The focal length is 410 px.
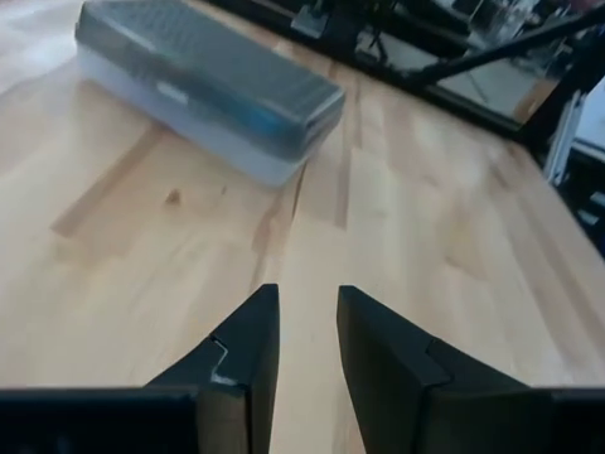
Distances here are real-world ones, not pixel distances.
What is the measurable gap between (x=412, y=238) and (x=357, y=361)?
266 millimetres

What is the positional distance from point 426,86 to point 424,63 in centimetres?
4.0

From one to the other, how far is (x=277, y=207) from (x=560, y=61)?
574mm

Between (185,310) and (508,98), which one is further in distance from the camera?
(508,98)

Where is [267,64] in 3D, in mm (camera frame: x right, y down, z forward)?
(-28, -127, 322)

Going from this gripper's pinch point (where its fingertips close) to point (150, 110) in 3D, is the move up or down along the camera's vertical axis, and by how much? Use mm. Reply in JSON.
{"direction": "up", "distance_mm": 111}

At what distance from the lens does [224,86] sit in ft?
0.914

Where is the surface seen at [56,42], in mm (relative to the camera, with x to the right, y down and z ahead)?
(-209, -157, 330)

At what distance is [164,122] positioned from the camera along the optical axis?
1.034ft

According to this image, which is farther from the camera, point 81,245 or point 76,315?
point 81,245

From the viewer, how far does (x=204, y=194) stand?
10.81 inches

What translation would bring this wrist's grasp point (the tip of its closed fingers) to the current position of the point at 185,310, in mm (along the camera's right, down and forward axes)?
(-62, 22, 95)

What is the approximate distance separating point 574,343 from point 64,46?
479mm

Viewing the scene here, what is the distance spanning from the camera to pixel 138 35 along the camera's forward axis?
283 millimetres

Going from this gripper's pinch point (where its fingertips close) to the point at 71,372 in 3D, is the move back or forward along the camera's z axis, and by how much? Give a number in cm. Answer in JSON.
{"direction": "forward", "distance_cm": 5.2}

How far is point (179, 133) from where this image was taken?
31.4 centimetres

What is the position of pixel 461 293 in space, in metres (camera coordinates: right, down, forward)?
(0.119, 0.050, 0.316)

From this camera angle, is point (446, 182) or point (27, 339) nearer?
point (27, 339)

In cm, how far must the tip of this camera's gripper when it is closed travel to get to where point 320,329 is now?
13.0

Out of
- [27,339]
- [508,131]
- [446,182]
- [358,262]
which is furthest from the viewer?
[508,131]

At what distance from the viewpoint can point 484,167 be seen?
536 millimetres

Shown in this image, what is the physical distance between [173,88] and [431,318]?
0.795 ft

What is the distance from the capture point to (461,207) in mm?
425

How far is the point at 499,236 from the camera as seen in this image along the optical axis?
16.21 inches

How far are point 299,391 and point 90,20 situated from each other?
290mm

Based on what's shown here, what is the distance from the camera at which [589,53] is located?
2.024 ft

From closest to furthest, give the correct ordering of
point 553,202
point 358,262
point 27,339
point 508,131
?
point 27,339 → point 358,262 → point 553,202 → point 508,131
